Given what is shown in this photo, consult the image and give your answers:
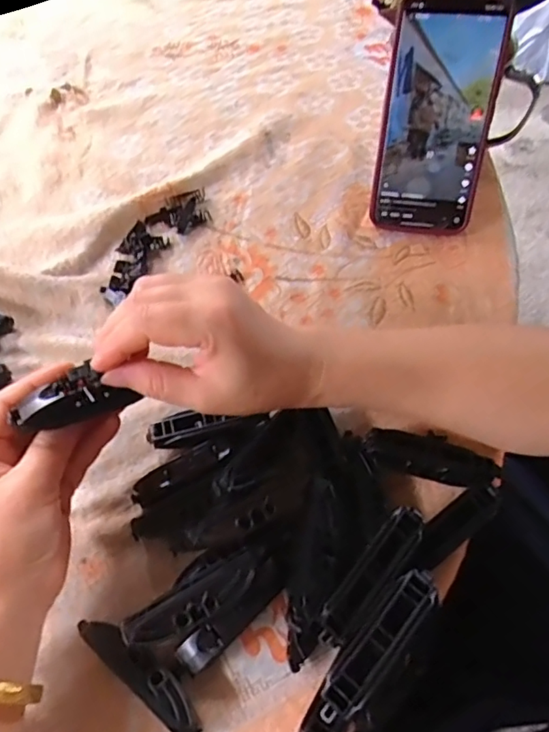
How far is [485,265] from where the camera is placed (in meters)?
0.405

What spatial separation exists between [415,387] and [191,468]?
14.1 cm

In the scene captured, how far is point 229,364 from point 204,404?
2.7cm

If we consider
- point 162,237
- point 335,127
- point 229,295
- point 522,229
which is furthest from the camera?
point 522,229

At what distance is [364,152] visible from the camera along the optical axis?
0.466 metres

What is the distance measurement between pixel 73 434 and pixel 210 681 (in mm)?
149

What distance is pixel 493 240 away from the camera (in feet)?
1.346

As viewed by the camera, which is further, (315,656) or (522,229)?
(522,229)

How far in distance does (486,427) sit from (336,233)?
0.187 meters

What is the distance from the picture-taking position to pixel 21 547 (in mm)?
243

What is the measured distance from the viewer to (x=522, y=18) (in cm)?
104.9

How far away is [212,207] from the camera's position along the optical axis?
1.458 ft

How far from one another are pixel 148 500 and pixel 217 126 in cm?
34.8

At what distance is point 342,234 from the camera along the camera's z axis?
42.5 cm

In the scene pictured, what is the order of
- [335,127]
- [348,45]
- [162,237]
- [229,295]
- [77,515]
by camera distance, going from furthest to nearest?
[348,45] → [335,127] → [162,237] → [77,515] → [229,295]

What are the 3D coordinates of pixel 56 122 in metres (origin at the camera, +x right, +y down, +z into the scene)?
(-0.205, -0.230, 0.503)

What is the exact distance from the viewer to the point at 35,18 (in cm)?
58.9

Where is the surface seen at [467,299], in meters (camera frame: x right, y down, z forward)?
(0.139, -0.048, 0.394)

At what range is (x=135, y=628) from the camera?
0.269 m

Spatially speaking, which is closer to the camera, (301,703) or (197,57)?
(301,703)

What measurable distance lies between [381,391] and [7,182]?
379 mm

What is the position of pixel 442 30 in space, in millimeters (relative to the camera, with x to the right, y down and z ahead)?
(110, -219, 357)

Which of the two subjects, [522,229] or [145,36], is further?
[522,229]
